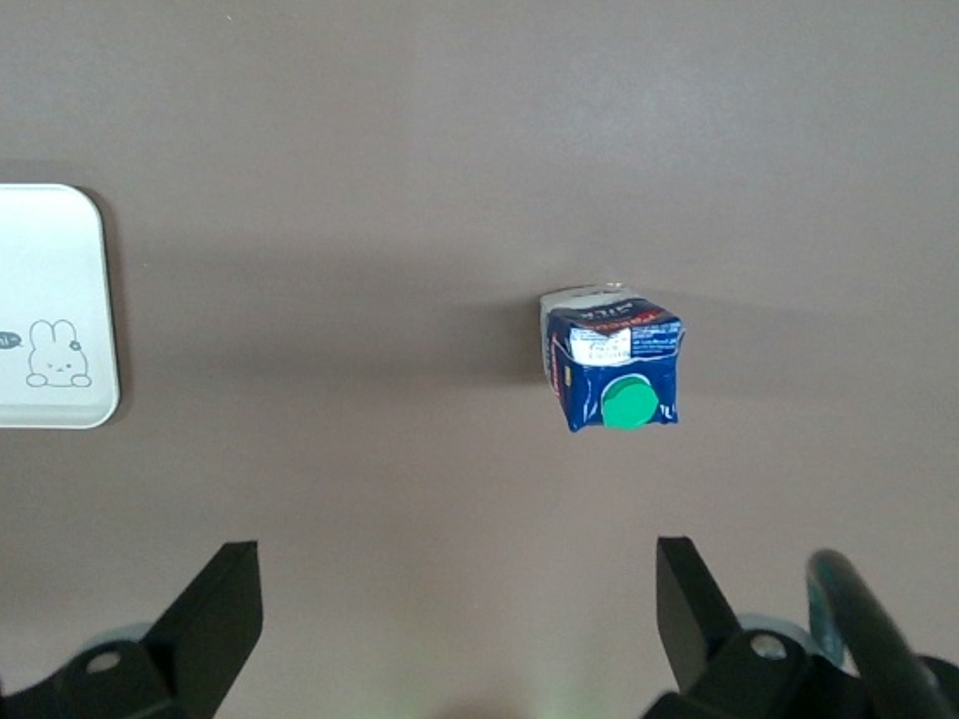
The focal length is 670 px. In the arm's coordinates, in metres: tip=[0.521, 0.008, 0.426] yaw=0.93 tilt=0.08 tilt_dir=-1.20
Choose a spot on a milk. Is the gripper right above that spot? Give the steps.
Milk: pixel (615, 360)
Going straight down, the gripper lands at: (506, 283)
Gap right in the image: about 0.069 m
Gap up in the image: about -0.015 m
Image right, in the arm's axes = (cos(yaw), sin(yaw)) = (cos(0.93), sin(0.93)) = (0.598, 0.802)
Image up, in the arm's axes = (-sin(yaw), cos(yaw)) = (-0.802, 0.598)
Move = gap right * image right + gap up * image up = 0.069 * (0.598, 0.802) + (-0.015) * (-0.802, 0.598) = (0.053, 0.046) m
Target = tip + move = (0.521, 0.008) + (0.053, 0.046) = (0.574, 0.054) m
Length of the move = sqrt(0.053^2 + 0.046^2) = 0.070 m
Lined up (within 0.02 m)? 0.070 >= 0.02, so no
